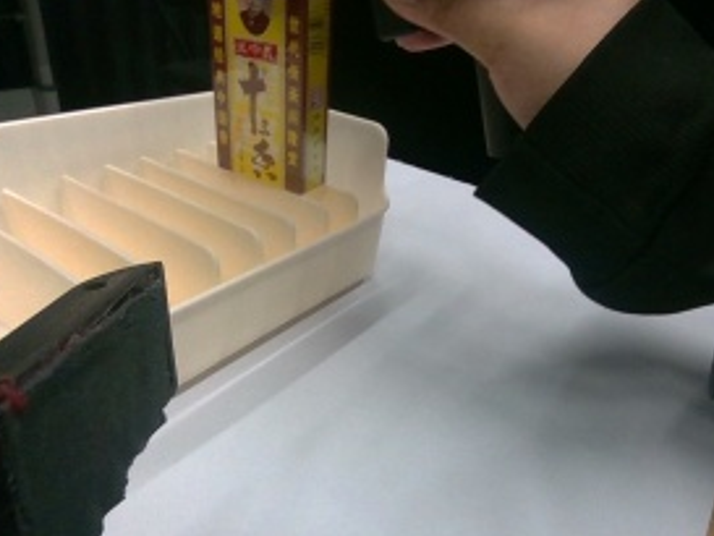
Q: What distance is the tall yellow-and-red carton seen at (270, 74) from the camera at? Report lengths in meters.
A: It's 0.285 meters away.
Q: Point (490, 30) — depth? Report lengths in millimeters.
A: Close to 206 millimeters.
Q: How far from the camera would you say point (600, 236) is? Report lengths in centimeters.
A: Roughly 20.8 centimeters.
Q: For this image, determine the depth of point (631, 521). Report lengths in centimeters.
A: Close to 21.3 centimeters.
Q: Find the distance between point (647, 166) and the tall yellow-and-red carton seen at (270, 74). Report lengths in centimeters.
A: About 18.1 centimeters apart.
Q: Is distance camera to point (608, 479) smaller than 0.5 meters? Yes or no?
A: yes
